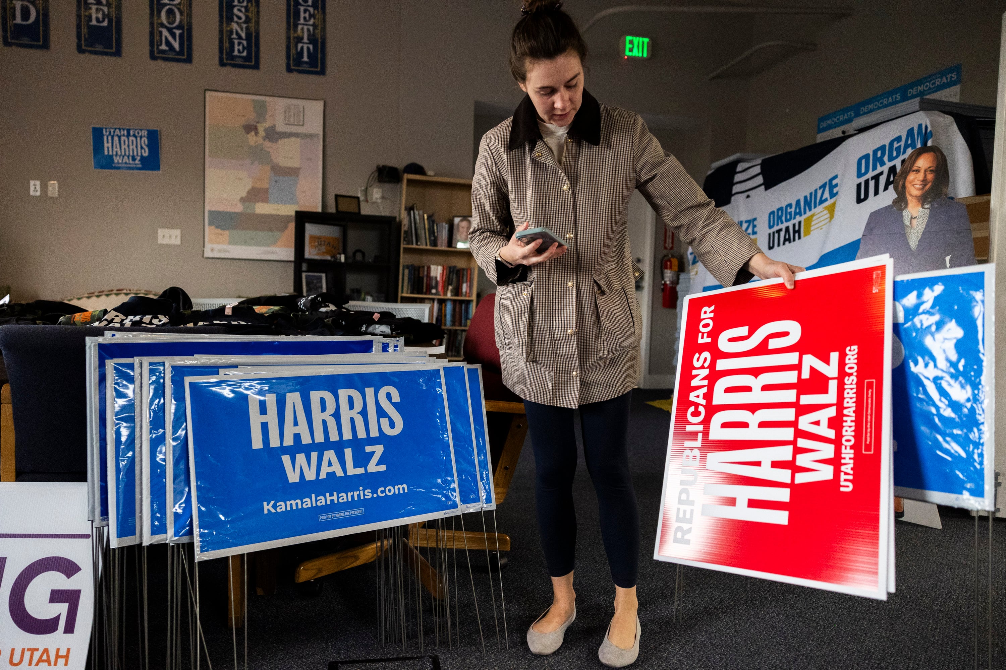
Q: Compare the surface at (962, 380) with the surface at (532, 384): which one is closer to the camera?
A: surface at (962, 380)
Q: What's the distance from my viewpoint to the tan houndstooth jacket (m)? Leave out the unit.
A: 1.87
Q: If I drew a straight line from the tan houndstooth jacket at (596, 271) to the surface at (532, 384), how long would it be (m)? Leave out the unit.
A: 0.33
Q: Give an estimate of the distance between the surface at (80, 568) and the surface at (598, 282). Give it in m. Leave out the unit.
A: 1.41
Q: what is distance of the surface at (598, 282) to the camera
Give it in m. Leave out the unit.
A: 1.86
